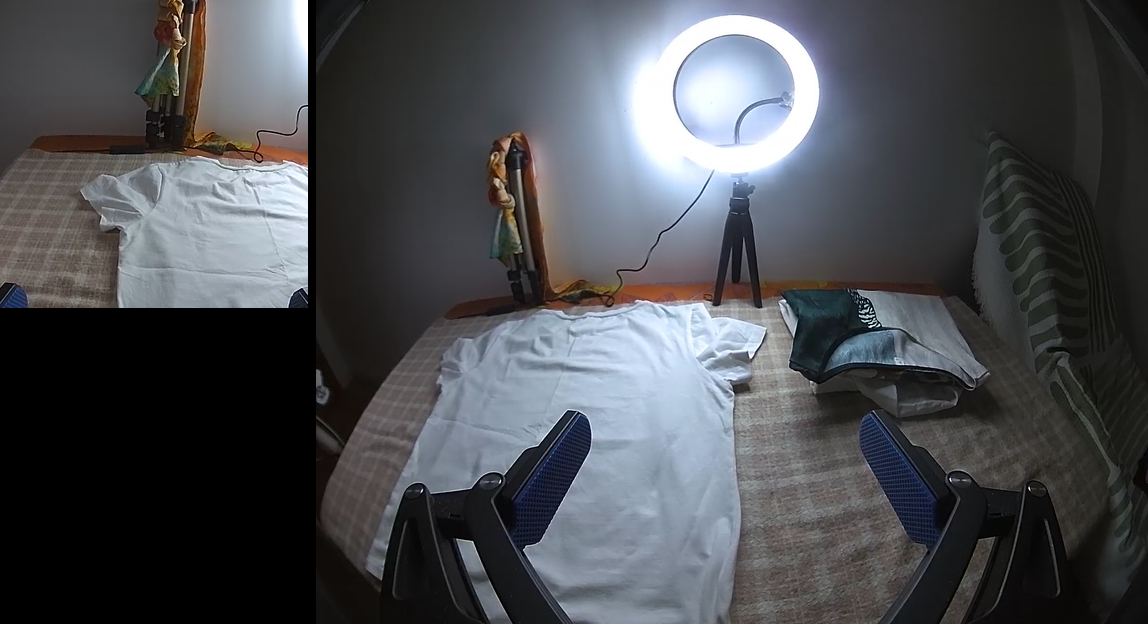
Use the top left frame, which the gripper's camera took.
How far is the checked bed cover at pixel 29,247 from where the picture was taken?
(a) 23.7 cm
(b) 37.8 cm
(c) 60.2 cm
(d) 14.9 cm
b
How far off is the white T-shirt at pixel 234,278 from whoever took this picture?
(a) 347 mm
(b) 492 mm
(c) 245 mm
a
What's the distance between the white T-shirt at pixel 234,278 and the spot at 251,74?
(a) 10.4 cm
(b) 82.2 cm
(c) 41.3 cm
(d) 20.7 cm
c
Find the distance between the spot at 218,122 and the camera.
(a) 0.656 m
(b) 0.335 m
a
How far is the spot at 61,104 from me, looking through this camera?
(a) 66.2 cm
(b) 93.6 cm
a
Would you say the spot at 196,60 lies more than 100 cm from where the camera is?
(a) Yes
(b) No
b
